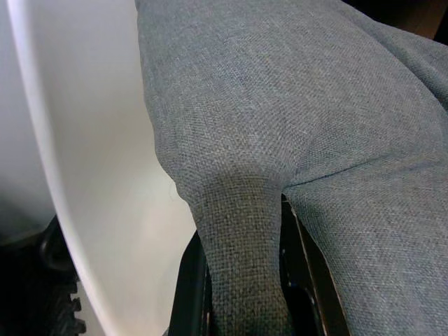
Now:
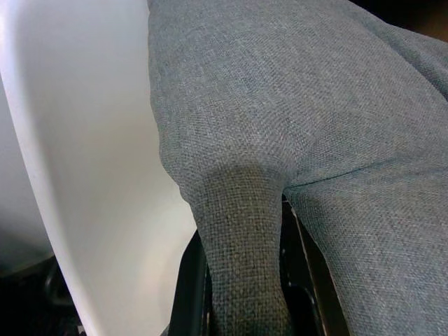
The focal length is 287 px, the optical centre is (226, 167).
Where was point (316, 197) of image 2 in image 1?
moved
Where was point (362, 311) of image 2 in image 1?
moved
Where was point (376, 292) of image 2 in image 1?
moved
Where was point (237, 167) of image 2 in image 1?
moved
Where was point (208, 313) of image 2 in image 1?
on the gripper
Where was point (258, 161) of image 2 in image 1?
moved
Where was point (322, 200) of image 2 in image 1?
moved
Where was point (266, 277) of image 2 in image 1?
on the gripper
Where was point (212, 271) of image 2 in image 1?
on the gripper
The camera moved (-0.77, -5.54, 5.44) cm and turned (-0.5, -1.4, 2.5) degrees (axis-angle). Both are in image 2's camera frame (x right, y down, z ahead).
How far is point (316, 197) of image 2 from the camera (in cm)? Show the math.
Match in image 1: it moved, so can't triangulate
Estimated depth ~ 10.4 cm
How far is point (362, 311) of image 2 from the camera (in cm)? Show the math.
Match in image 1: it moved, so can't triangulate
Estimated depth ~ 8.0 cm
